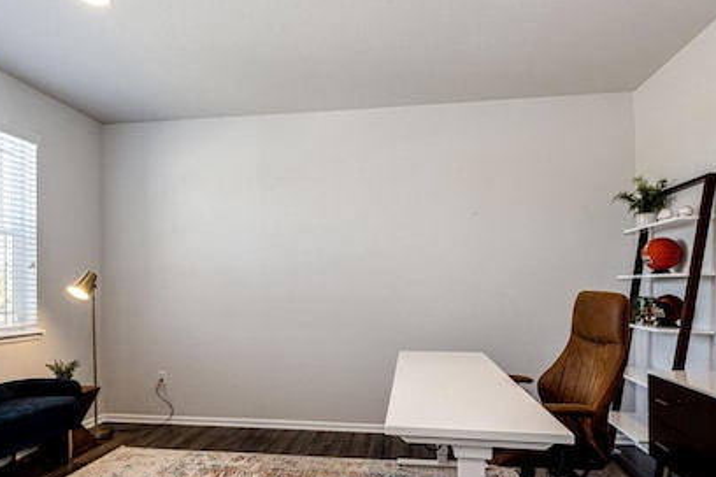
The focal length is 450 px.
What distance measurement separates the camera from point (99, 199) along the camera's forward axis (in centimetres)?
413

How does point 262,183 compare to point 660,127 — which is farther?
point 262,183

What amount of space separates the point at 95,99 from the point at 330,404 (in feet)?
10.4

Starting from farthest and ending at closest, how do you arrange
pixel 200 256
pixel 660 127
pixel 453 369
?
pixel 200 256 → pixel 660 127 → pixel 453 369

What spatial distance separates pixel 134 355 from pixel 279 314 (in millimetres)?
1428

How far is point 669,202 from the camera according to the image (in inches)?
124

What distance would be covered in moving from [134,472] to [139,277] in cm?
183

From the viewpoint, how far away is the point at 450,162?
12.7ft

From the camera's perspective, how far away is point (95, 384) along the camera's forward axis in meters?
3.85

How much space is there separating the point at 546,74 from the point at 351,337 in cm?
246

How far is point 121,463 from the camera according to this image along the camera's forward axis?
2880mm

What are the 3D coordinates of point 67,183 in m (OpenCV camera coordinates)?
(-2.45, -0.44, 3.77)

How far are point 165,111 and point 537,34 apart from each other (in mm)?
2929

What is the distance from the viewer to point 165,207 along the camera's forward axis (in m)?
4.09

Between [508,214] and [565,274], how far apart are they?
0.66 metres

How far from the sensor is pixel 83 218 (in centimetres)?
391

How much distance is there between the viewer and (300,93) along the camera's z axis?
3632 millimetres

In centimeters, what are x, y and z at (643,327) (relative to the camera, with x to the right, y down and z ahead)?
(182, 59, 292)

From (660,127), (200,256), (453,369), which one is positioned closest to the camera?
(453,369)

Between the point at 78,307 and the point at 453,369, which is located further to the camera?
the point at 78,307

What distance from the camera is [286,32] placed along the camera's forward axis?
9.12 feet

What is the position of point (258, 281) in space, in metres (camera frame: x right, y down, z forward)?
(-0.89, 0.40, 3.93)

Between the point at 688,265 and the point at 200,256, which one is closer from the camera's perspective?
the point at 688,265
